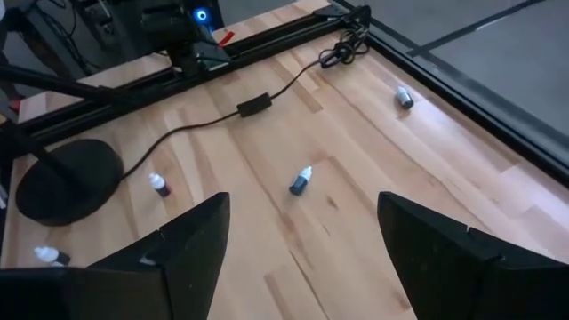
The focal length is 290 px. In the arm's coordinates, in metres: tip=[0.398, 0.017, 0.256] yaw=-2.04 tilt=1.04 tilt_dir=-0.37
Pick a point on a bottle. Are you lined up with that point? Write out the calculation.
Bottle: pixel (48, 253)
Spot straight below the gripper: below the picture
Gap right in the picture ≈ -0.348 m
Gap up in the picture ≈ 0.077 m
Picture right, in the arm's axes = (cos(yaw), sin(yaw)) = (cos(-2.04), sin(-2.04)) = (-0.452, -0.892)
Picture up, in the arm's axes = (-sin(yaw), cos(yaw)) = (0.892, -0.452)
Move = gap right · picture right + gap up · picture up = -0.348 · (-0.452, -0.892) + 0.077 · (0.892, -0.452) = (0.226, 0.276) m
Goal = tip + move = (0.398, 0.017) + (0.226, 0.276) = (0.624, 0.293) m
Length of the move = √(0.226² + 0.276²) = 0.357 m
Lined up (within 0.02 m)? 0.357 ≥ 0.02, so no
